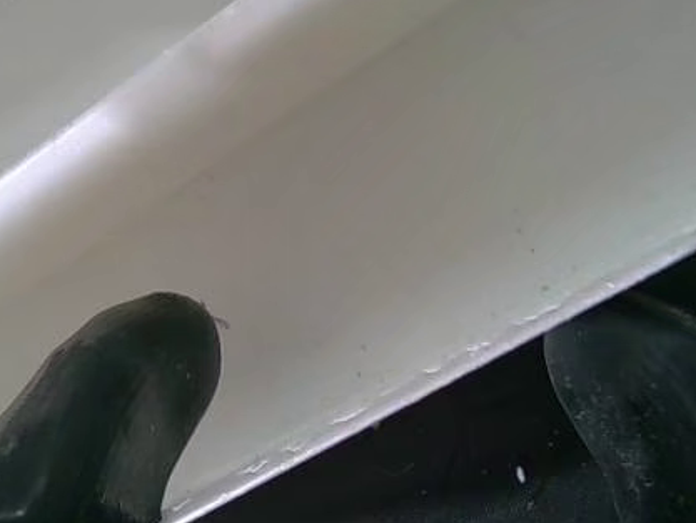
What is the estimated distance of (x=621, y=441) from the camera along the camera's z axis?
82 mm

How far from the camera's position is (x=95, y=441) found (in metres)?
0.063

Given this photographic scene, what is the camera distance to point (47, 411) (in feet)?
0.207

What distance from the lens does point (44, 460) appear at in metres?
0.059

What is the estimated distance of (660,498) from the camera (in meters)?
0.073

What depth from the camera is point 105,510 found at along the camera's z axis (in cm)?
6.3

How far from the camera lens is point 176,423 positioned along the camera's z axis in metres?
0.083

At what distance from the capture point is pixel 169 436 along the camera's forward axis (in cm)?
8.0

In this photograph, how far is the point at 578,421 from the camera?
0.096m
